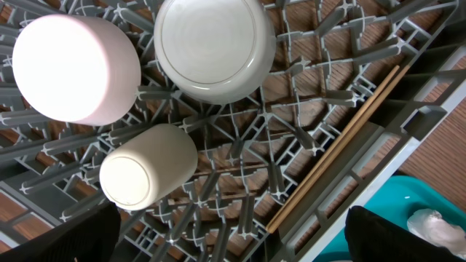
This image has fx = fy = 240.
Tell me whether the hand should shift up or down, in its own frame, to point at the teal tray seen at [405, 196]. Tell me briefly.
It's down.
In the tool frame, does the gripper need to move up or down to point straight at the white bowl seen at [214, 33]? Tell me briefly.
Move up.
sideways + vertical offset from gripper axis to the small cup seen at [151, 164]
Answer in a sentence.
Move the gripper 0.070 m to the left and 0.042 m down.
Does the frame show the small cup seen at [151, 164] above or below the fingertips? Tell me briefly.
The small cup seen at [151, 164] appears above the fingertips in the frame.
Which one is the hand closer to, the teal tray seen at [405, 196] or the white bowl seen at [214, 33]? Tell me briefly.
It would be the white bowl.
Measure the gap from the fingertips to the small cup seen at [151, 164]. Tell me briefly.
The small cup seen at [151, 164] is 0.128 m away.
